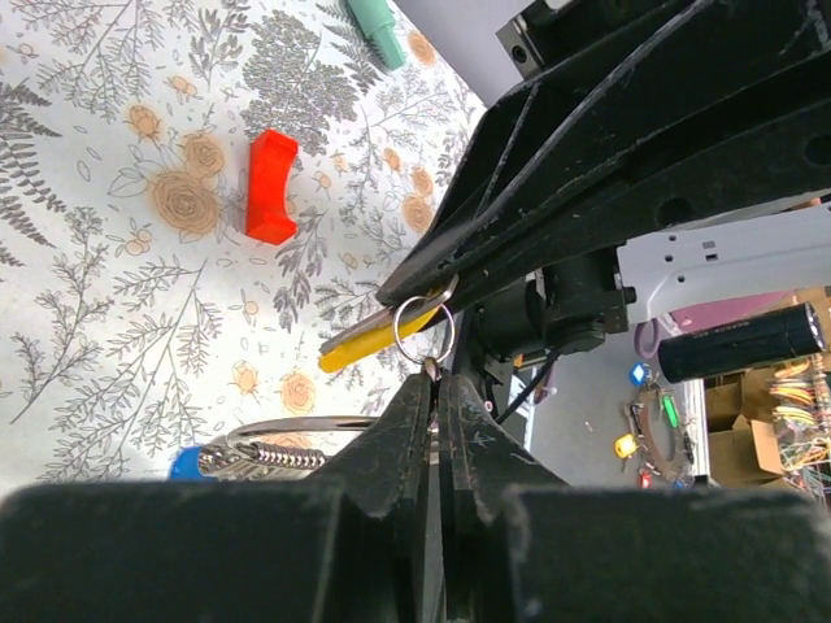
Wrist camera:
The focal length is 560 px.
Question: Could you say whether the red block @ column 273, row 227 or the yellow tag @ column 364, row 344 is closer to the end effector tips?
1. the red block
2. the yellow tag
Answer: 2

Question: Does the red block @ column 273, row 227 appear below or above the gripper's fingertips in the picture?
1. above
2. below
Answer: 1

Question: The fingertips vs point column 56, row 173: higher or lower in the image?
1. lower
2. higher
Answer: 1

